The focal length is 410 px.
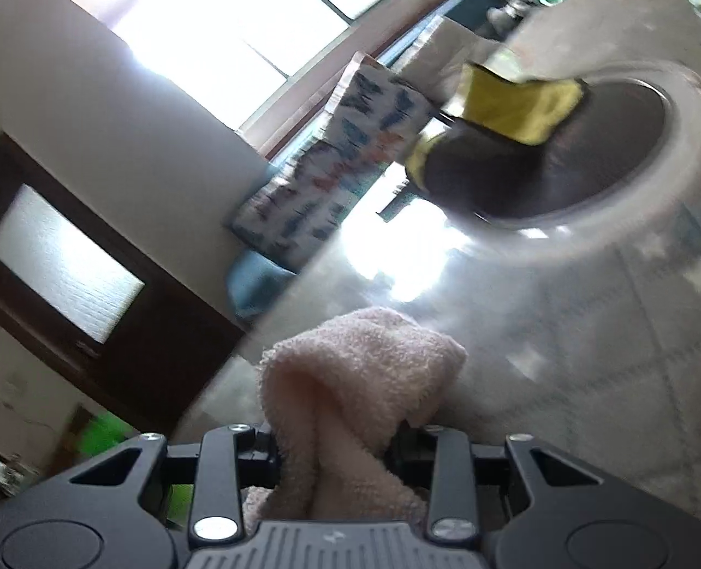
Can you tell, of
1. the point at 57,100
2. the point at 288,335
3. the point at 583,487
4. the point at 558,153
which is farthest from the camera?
the point at 57,100

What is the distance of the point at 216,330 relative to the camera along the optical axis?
233.4 cm

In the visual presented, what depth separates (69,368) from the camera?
75.49 inches

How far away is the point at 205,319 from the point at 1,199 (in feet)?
5.083

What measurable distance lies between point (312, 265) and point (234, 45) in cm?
274.6

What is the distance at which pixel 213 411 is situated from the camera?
1.800 ft

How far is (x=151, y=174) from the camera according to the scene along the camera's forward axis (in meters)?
1.883

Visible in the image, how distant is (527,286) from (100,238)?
2.288m

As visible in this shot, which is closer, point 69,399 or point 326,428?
point 326,428

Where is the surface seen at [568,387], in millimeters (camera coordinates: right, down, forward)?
(119, 53, 193)

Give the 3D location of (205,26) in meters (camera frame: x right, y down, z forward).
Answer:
(-1.054, -1.965, 2.463)

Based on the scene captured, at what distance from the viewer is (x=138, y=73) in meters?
1.750

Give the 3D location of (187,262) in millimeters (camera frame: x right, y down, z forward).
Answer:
(-855, -127, 2020)

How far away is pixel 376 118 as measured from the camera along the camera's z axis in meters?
1.956

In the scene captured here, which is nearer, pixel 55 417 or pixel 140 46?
pixel 55 417

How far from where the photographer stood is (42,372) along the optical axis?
1.823 meters

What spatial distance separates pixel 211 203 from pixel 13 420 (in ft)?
6.065

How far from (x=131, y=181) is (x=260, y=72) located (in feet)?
4.651

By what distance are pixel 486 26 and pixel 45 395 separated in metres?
3.519

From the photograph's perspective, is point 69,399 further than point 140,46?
No

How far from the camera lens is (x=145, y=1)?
2229 mm

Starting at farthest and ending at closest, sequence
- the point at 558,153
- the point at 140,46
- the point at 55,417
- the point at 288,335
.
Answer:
the point at 140,46
the point at 55,417
the point at 288,335
the point at 558,153

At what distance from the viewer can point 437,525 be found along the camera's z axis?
0.193 feet
